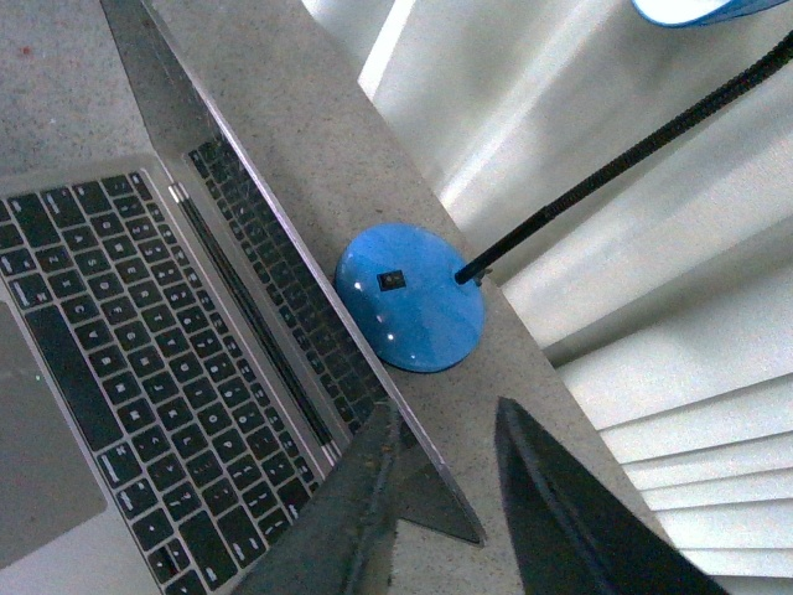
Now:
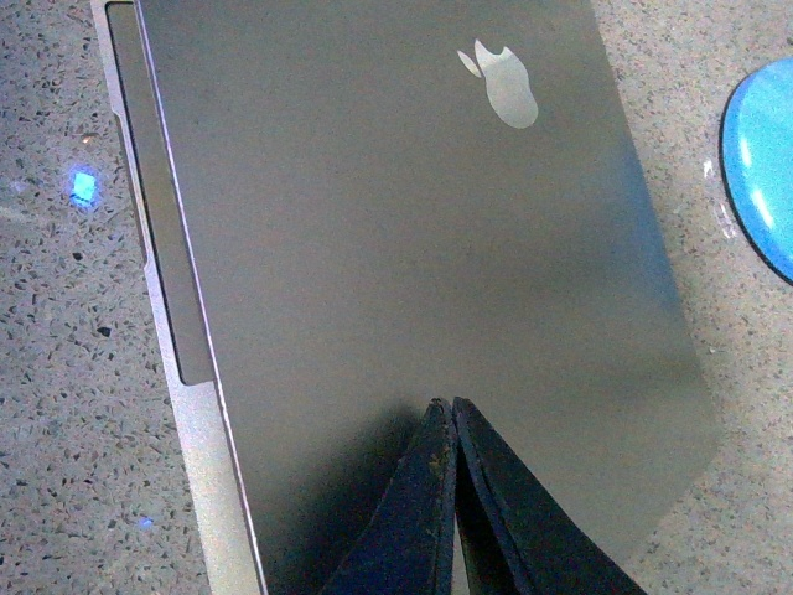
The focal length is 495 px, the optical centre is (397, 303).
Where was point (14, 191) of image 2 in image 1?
out of view
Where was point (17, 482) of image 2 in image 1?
out of view
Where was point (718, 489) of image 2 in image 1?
hidden
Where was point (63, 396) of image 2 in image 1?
out of view
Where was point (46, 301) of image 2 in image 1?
out of view
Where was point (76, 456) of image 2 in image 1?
out of view
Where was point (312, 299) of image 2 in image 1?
out of view
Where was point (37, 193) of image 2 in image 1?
out of view
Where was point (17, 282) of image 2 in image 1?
out of view
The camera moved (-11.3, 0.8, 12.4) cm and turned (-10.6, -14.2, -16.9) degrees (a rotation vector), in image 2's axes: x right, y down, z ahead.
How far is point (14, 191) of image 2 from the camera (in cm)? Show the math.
Same point in image 1: out of view, so can't triangulate
Estimated depth ~ 15.5 cm
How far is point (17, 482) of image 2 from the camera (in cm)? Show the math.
Same point in image 1: out of view, so can't triangulate
Estimated depth ~ 14.2 cm
